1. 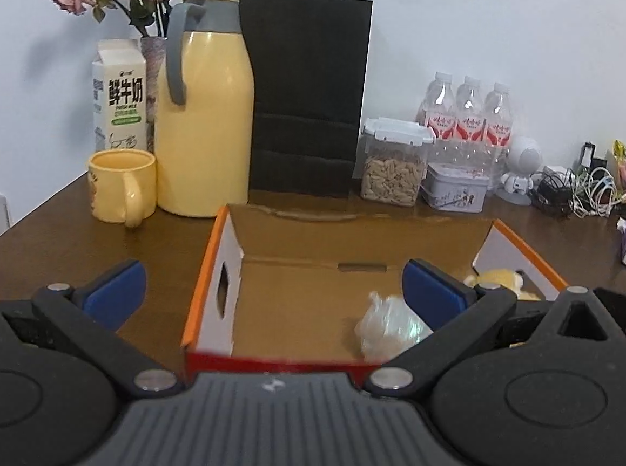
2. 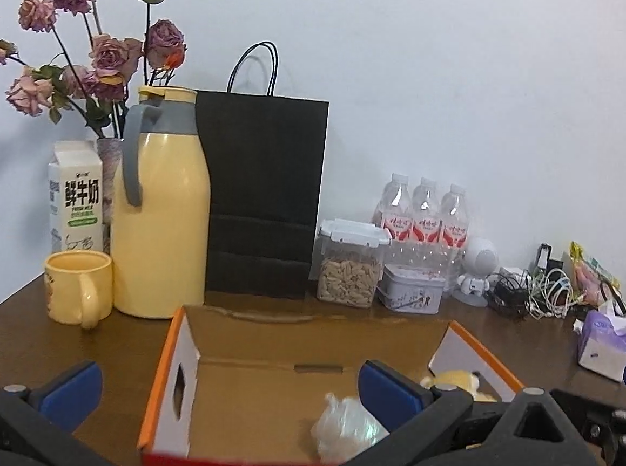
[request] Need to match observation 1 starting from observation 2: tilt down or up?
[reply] down
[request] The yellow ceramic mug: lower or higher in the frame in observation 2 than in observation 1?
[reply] lower
